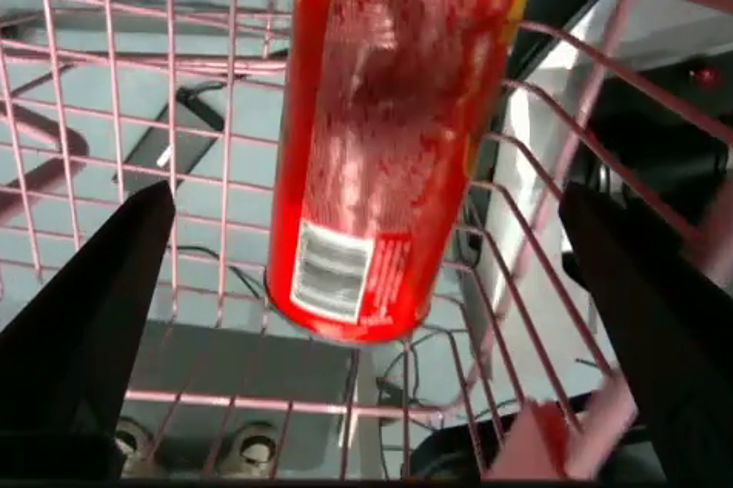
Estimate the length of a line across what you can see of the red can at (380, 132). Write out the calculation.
True size ≈ 5.7 cm
Opposite edges: (284, 123), (479, 142)
Size in the image = √((479 - 284)² + (142 - 123)²) = 196 px
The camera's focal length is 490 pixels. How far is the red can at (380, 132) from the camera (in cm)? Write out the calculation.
Distance from the camera = focal length × true size / size in the image = 490 × 5.7 / 196 = 14.2 cm
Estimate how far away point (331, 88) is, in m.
0.13
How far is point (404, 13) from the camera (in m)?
0.12
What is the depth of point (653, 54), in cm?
55.6
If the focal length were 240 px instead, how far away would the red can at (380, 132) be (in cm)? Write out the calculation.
Distance from the camera = focal length × true size / size in the image = 240 × 5.7 / 196 = 7.0 cm
